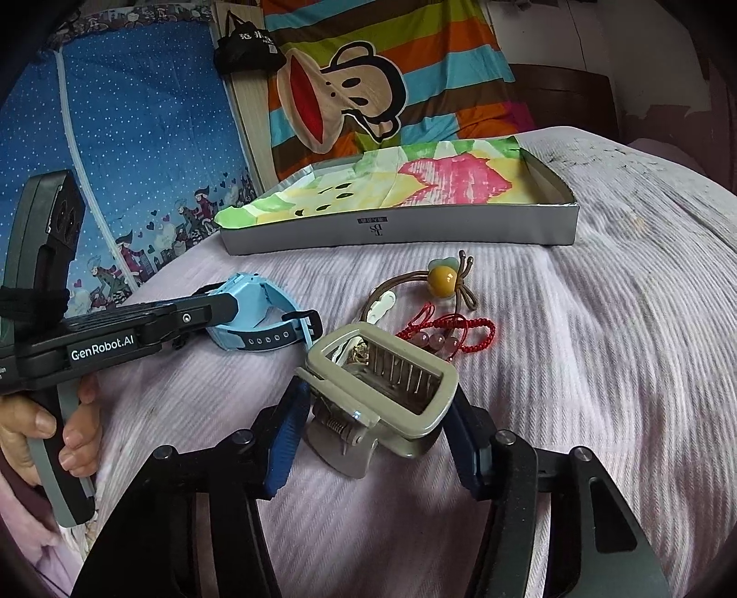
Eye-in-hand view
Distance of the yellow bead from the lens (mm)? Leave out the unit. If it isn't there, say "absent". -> 149
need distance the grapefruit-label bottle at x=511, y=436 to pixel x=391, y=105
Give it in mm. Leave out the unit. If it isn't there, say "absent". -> absent
